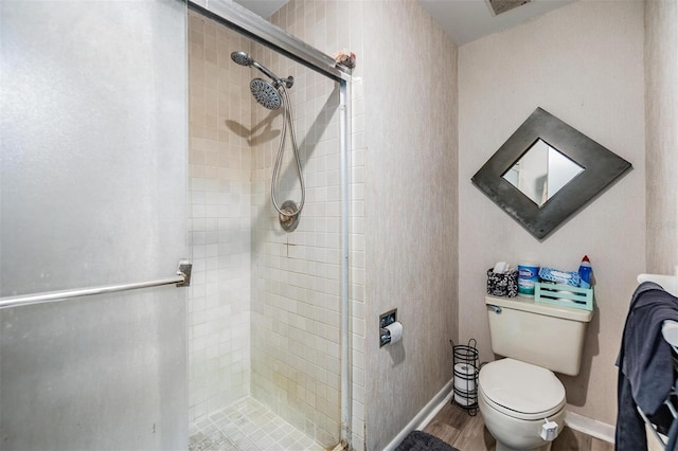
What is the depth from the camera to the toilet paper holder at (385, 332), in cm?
140.4
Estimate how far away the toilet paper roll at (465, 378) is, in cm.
185.0
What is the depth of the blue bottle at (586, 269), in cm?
156.3
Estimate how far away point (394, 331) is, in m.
1.43
